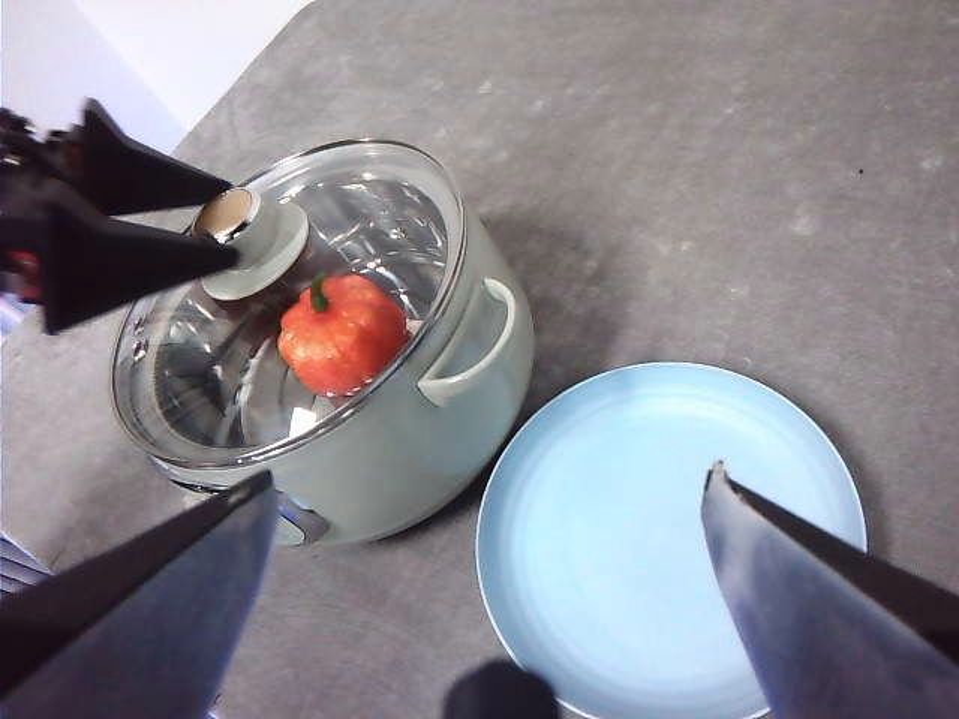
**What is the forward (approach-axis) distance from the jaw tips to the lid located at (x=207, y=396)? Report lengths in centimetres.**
Around 26.6 centimetres

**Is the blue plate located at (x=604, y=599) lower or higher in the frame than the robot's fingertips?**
Lower

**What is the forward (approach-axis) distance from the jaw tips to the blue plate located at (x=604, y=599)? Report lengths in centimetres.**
Around 17.6 centimetres

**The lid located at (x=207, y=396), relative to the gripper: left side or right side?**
Left

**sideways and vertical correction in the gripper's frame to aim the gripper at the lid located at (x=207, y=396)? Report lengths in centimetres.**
17.4 centimetres to the left and 10.1 centimetres down

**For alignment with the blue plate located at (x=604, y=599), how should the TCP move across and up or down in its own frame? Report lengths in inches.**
2.4 inches to the right and 7.1 inches down

